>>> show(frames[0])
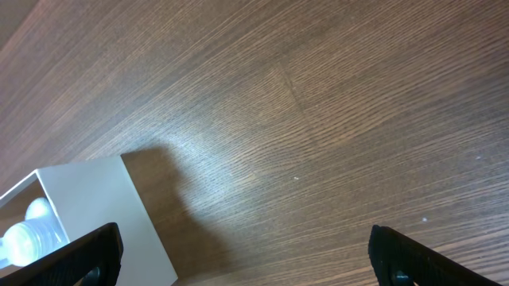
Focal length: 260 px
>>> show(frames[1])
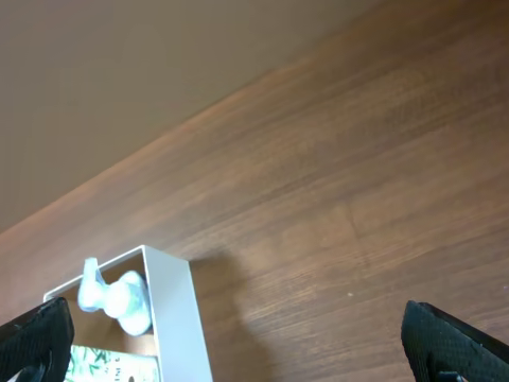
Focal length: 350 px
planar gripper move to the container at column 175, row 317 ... Left: 0.091 m / down: 0.255 m.
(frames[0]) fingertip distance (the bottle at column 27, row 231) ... 0.263 m.
